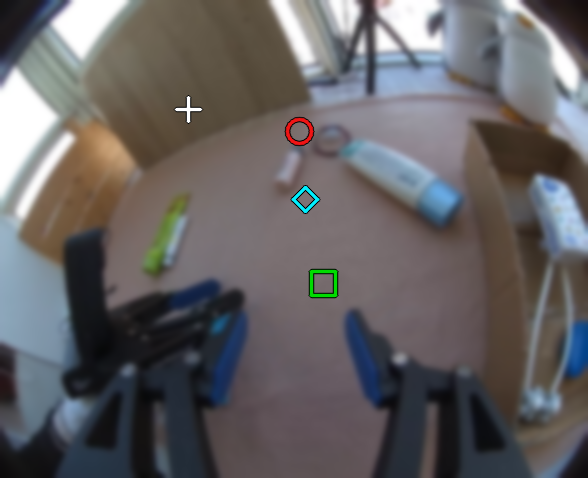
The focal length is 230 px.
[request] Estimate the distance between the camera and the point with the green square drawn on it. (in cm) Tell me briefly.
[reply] About 19.2 cm from the camera.
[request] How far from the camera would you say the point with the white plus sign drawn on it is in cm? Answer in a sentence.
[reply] Its depth is about 37.6 cm.
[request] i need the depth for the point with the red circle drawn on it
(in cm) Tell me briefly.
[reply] About 30.5 cm from the camera.
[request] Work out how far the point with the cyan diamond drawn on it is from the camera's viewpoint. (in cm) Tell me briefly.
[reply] Around 24.2 cm.
